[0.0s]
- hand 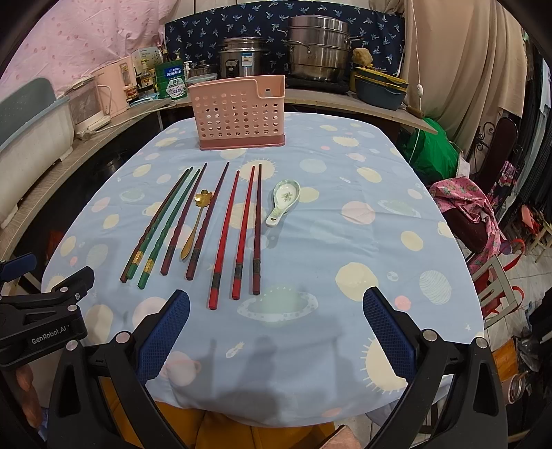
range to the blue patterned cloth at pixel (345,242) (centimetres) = 24.6
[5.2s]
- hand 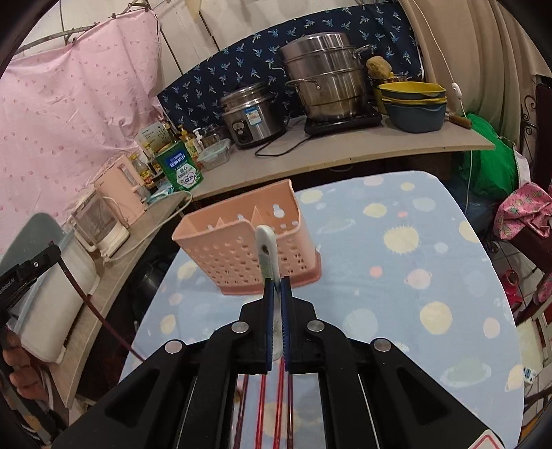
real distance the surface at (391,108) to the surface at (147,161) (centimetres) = 119.6
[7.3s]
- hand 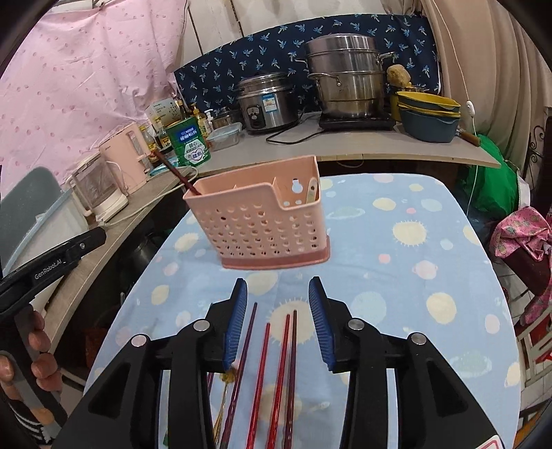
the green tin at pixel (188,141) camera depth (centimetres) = 67.4
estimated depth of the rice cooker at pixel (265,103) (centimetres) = 74.7
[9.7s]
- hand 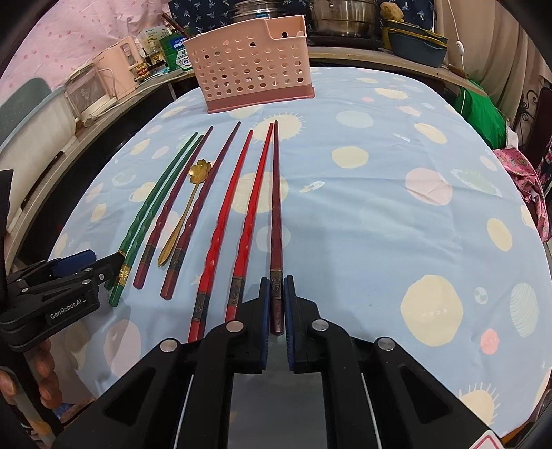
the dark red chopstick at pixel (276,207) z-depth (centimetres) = 16.3
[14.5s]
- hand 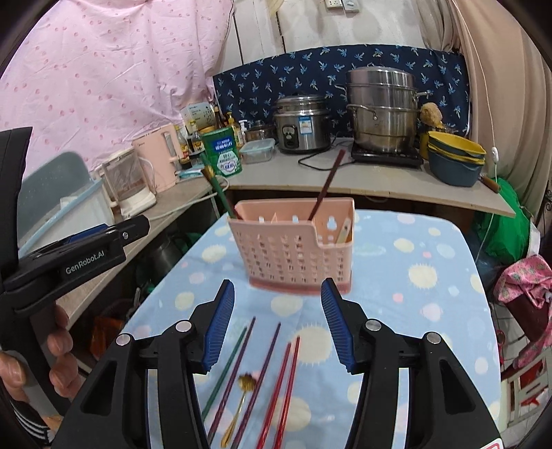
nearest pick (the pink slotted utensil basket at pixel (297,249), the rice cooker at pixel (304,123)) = pink slotted utensil basket
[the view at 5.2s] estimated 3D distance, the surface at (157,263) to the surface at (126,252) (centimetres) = 19.7
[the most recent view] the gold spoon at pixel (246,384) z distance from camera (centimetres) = 23.3
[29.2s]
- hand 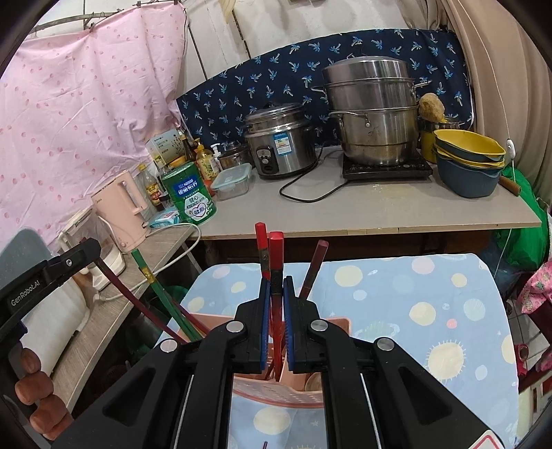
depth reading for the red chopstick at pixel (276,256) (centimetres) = 10.9
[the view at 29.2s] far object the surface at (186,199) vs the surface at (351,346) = surface at (186,199)
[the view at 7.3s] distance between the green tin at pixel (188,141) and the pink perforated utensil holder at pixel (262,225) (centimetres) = 58.6
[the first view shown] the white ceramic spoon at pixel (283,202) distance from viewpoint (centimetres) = 29.5
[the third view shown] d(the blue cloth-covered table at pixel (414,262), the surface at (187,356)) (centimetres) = 31.1
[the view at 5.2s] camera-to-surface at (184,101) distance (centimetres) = 101.3
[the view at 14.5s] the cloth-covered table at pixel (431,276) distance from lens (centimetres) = 31.7
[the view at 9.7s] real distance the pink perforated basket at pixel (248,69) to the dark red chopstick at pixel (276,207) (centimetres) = 24.7
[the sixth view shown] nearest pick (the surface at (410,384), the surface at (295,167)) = surface at (410,384)
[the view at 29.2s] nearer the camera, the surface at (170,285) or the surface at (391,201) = surface at (391,201)
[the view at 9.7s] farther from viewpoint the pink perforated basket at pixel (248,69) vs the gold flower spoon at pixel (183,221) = pink perforated basket
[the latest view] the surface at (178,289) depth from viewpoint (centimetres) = 73.5
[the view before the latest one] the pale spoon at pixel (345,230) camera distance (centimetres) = 32.3
